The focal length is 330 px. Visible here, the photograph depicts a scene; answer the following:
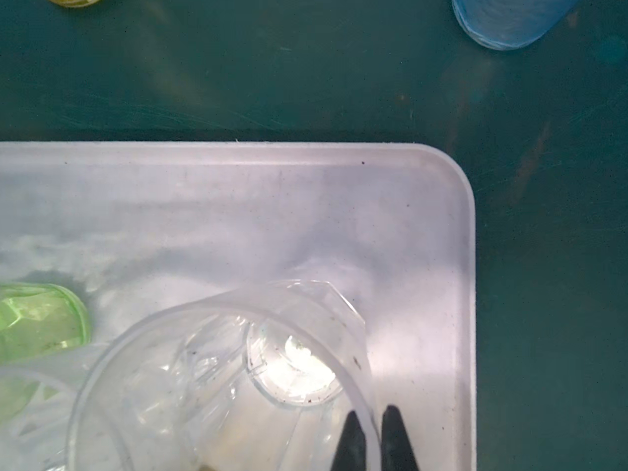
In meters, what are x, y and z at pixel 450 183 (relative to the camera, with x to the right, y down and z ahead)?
(0.080, -0.029, 0.186)

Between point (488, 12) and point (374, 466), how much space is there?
0.664ft

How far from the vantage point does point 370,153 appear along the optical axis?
0.19 meters

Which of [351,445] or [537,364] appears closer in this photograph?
[351,445]

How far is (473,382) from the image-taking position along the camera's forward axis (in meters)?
0.18

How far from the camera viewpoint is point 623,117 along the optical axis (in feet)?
0.59

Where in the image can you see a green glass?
(15, 317)

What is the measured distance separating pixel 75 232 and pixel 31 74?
0.09m

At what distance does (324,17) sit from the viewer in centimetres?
20.8

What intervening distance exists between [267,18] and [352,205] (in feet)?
0.39

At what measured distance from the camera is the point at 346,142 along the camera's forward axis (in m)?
0.20

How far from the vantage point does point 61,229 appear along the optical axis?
0.22 m

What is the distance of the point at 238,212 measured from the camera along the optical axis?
0.21 m

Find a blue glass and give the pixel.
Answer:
(516, 8)

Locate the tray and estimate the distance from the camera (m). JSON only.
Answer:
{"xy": [427, 209], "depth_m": 0.191}

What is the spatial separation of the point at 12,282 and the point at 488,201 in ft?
0.94

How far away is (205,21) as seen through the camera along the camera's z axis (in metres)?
0.22

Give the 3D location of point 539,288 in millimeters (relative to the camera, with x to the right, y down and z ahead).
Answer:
(135, 29, 181)

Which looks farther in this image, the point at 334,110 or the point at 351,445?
the point at 334,110

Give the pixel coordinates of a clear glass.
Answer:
(216, 373)
